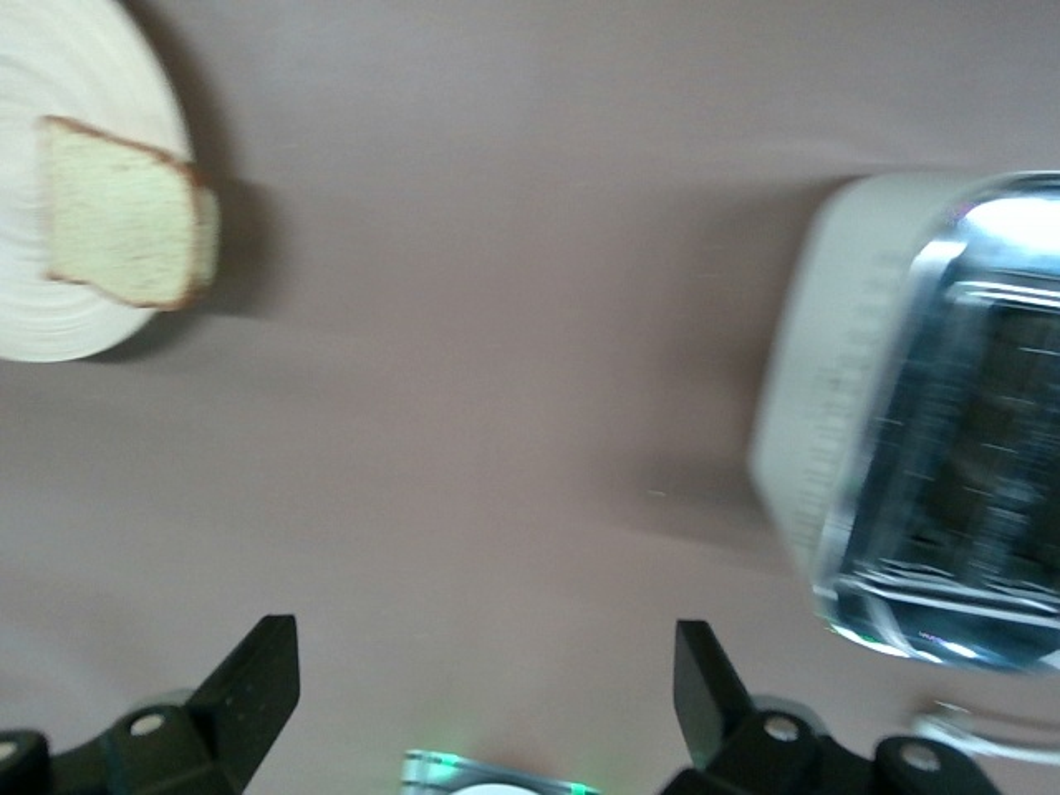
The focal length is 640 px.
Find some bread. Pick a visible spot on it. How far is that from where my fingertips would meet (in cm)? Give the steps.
Where the fingertips would meet: pixel (492, 633), depth ~ 16.4 cm
Bread: pixel (115, 217), depth ~ 45.9 cm
Forward = object depth - fingertip depth = 45.9 - 16.4 = 29.5 cm
Right of the fingertips ~ -29.2 cm
Down from the fingertips ~ -19.2 cm
Straight-line distance = sqrt(forward**2 + right**2 + down**2) = sqrt(29.5**2 + (-29.2)**2 + (-19.2)**2) = 45.7 cm
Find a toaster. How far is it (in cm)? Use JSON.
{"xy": [928, 429], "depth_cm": 29.6}
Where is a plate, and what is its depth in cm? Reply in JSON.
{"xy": [81, 48], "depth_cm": 43.9}
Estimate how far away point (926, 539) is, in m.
0.325
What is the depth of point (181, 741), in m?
0.102
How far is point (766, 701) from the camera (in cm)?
57.1
